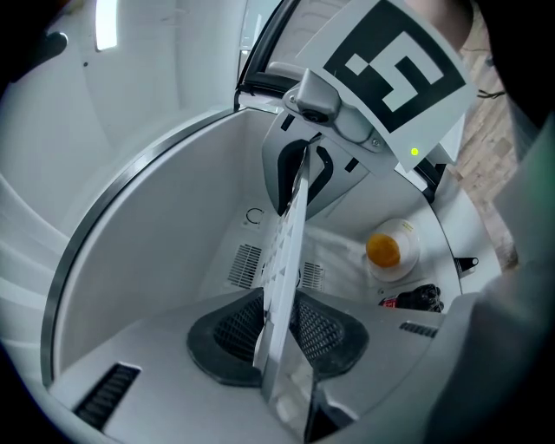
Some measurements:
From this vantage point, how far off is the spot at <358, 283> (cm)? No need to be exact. Roughly 26 centimeters.
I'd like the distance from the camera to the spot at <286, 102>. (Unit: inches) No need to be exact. Close to 3 inches.
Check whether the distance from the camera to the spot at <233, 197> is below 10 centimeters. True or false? False.
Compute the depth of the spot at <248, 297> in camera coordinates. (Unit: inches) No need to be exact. The spot at <248, 297> sits about 3 inches away.
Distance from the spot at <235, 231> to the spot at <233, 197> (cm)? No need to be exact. Close to 8 centimeters.
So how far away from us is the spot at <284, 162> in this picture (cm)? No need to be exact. 12 centimeters or so.
